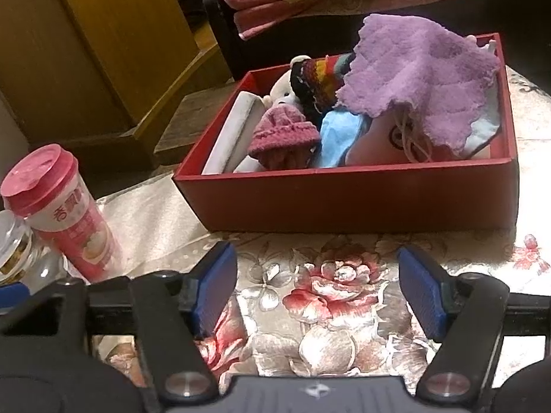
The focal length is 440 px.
Operator: Before I do anything, I need to know how wide the small pink knit hat @ 285,138 is. Give it in m.
Robot: 0.051
Operator: At what distance from the camera does the red box @ 443,194 appear? Give it in m.
Robot: 0.305
Operator: Depth estimate for the pink-lidded cup @ 44,189, please. Give it in m.
Robot: 0.315
